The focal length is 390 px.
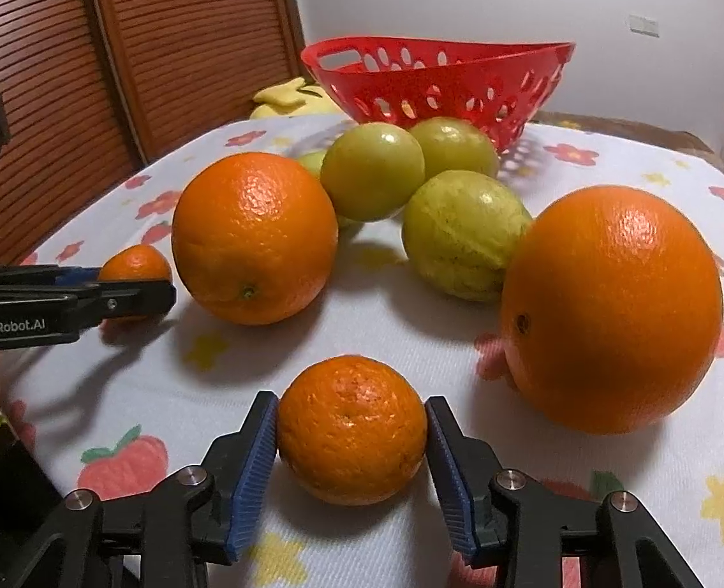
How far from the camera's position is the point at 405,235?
176 mm

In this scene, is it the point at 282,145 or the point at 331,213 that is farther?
the point at 282,145

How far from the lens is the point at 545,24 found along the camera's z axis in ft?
4.894

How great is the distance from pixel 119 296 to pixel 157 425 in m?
0.063

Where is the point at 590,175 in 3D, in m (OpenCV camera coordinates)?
(0.189, -0.099, 0.275)

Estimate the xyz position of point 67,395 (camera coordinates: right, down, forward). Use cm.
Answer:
(-15.9, 5.5, 16.5)

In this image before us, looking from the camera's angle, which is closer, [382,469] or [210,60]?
[382,469]

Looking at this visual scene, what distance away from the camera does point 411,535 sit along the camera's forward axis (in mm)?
106

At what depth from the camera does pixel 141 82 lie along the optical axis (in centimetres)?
72.2

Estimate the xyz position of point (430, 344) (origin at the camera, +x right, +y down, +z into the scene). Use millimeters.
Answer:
(30, 21, 166)

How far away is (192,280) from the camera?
0.147 metres

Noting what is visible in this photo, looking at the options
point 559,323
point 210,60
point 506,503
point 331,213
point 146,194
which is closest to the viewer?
point 506,503

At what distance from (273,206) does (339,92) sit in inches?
6.85

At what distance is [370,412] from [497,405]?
6.3 centimetres

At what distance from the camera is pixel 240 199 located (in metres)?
0.141

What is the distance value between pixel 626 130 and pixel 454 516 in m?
1.490

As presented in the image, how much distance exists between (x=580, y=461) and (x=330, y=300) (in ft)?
0.448

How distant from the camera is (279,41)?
113.2 centimetres

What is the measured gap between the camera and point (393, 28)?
6.004ft

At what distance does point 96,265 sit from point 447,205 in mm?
273

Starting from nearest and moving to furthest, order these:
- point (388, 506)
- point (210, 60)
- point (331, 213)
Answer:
point (388, 506)
point (331, 213)
point (210, 60)

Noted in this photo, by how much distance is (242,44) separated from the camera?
3.230 ft

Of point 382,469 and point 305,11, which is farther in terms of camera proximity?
point 305,11
